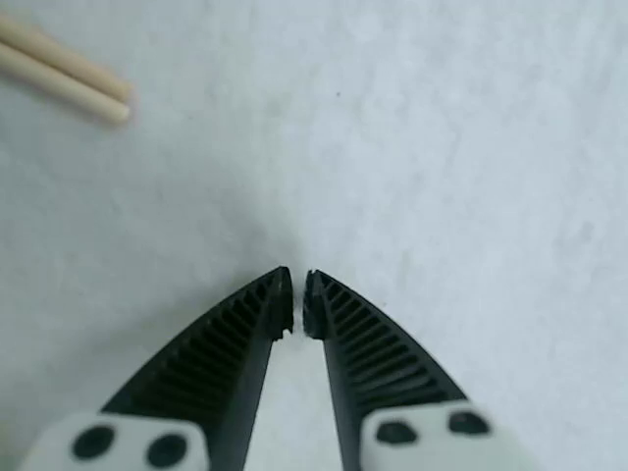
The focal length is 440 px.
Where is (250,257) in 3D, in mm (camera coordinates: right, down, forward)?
(-19, 9, 143)

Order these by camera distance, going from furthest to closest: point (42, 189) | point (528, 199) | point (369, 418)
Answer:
point (528, 199) > point (42, 189) > point (369, 418)

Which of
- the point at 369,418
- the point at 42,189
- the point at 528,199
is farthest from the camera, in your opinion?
the point at 528,199

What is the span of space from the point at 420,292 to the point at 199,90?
4.02 inches

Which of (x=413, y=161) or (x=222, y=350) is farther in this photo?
(x=413, y=161)

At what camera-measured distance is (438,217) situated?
16.2cm

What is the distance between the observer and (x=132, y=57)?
125 millimetres

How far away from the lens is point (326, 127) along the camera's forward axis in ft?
0.48

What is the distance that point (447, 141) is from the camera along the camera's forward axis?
0.523 feet

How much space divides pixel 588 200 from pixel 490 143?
0.171 ft

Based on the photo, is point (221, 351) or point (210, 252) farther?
point (210, 252)

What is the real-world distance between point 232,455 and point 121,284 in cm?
6.8

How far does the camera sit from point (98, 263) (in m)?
0.13

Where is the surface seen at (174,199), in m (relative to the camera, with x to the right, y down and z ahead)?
(-0.040, -0.009, 0.134)

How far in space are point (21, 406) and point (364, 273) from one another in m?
0.11

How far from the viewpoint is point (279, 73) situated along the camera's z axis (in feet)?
0.46

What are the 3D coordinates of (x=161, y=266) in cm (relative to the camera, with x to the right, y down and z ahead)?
(-4.5, 1.1, 13.6)

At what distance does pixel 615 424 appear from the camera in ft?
0.67

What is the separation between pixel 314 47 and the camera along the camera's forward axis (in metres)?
0.14

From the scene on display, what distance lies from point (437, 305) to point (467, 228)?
3.1 centimetres

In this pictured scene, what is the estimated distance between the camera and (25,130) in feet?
0.40

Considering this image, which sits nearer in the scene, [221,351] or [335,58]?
[221,351]

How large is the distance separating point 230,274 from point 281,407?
0.06 meters
